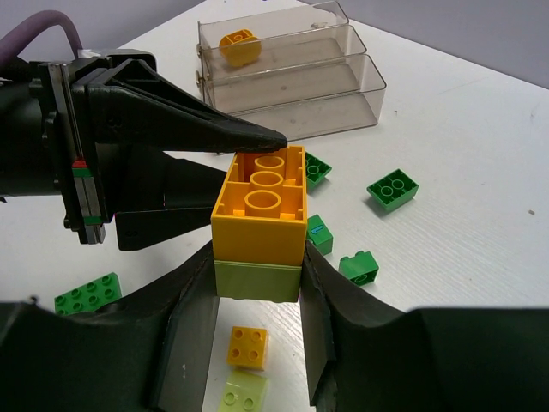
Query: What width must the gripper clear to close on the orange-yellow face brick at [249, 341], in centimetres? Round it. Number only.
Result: 3
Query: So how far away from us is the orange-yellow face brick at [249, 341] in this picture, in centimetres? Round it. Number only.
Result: 30
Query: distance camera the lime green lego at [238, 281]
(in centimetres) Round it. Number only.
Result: 13
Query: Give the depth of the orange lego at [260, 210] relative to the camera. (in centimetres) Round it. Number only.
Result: 12
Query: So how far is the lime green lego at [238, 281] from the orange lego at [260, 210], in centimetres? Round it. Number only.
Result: 3
